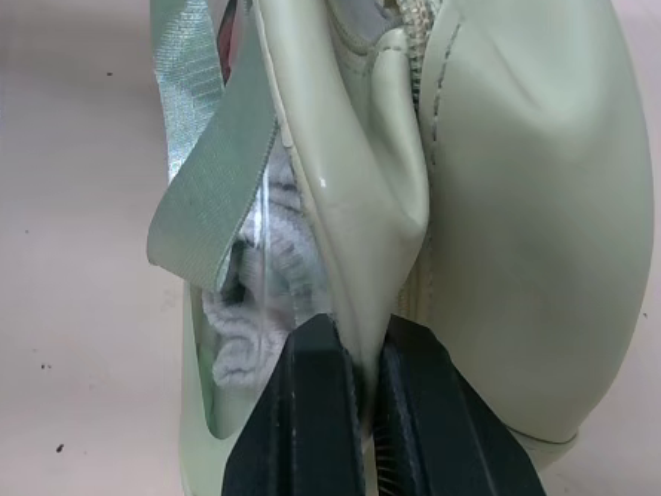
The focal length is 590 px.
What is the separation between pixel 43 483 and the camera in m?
0.168

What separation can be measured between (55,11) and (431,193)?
28.5 centimetres

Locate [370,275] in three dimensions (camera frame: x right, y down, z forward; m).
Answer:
(0.005, 0.004, 0.077)

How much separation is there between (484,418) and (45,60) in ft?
0.929

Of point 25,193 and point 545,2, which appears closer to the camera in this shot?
point 545,2

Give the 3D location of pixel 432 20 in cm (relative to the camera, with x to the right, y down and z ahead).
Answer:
(1.6, -3.5, 9.2)

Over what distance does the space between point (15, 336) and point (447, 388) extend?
0.175 metres

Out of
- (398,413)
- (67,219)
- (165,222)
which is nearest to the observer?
(398,413)

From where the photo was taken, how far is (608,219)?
90mm

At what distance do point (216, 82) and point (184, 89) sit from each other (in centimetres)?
1.4

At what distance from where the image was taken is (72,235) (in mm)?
222

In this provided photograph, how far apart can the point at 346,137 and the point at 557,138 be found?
1.24 inches

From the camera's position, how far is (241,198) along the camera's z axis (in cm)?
11.4

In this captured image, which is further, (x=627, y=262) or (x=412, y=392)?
(x=627, y=262)

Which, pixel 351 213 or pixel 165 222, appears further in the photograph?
pixel 165 222

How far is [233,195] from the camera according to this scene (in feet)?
0.378

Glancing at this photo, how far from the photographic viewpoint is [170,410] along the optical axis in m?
0.186

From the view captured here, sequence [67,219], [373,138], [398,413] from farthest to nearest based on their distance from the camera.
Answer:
[67,219] → [373,138] → [398,413]

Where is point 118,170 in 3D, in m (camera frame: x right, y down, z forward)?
(-0.089, -0.033, 0.243)

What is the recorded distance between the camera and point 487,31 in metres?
0.093

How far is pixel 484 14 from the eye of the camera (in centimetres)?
9.6

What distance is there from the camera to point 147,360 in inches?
7.69
